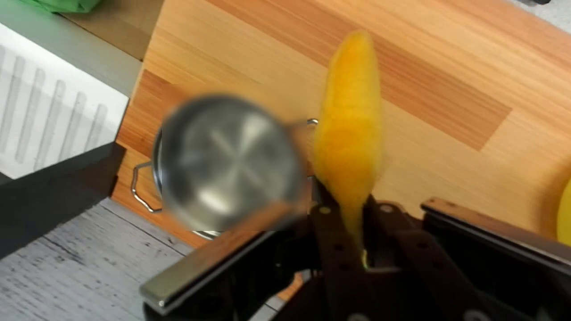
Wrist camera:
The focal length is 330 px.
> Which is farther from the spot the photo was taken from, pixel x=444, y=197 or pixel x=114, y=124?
pixel x=114, y=124
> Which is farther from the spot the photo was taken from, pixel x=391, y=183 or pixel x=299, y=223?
pixel x=391, y=183
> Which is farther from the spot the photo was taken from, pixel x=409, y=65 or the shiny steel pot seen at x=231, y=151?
the shiny steel pot seen at x=231, y=151
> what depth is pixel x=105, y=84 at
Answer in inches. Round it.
about 10 inches
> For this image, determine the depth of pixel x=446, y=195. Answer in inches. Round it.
about 8 inches
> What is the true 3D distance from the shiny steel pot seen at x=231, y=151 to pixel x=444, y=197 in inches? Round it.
about 6 inches
